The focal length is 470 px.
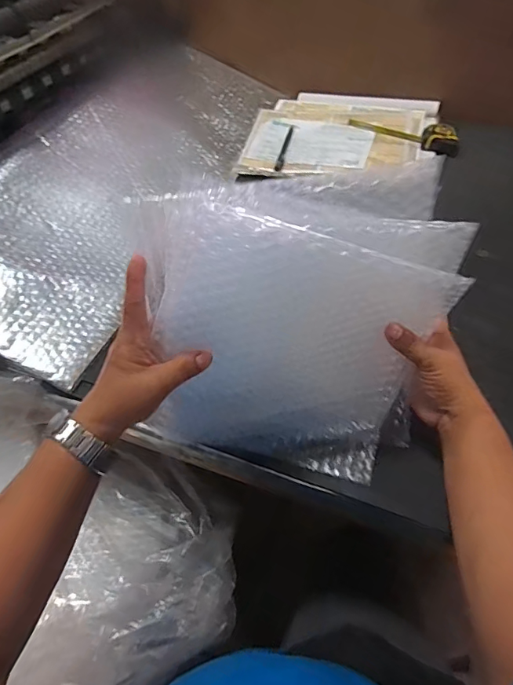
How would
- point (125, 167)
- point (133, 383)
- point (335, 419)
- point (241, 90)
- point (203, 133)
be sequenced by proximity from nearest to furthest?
point (133, 383)
point (335, 419)
point (125, 167)
point (203, 133)
point (241, 90)

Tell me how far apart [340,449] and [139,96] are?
2.547 feet

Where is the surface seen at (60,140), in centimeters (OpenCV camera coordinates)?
(-32.0, -32.9, 76.4)

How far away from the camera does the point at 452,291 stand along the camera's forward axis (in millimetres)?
415

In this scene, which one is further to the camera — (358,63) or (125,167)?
(358,63)

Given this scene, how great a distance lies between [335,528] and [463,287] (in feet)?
1.65

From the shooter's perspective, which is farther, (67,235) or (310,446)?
(67,235)

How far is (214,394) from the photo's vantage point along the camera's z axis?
43.8cm

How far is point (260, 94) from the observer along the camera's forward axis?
0.99 metres

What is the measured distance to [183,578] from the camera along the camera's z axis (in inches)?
18.89

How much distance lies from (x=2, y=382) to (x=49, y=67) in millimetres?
564

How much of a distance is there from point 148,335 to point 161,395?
51 mm

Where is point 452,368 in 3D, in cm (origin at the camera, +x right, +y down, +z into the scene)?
(17.3, 2.3, 41.4)

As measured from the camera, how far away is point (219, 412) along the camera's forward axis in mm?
457

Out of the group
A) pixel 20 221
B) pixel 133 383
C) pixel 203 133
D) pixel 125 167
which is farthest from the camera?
pixel 203 133

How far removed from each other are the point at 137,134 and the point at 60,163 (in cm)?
15.8

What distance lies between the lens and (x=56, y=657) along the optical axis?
450mm

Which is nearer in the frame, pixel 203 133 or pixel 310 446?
pixel 310 446

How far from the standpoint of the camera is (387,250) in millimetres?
385

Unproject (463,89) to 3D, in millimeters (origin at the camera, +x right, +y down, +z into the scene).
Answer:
(387, -473, 878)

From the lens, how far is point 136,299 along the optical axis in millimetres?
369

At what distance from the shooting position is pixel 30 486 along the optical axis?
0.36 metres

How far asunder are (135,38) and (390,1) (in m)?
0.49
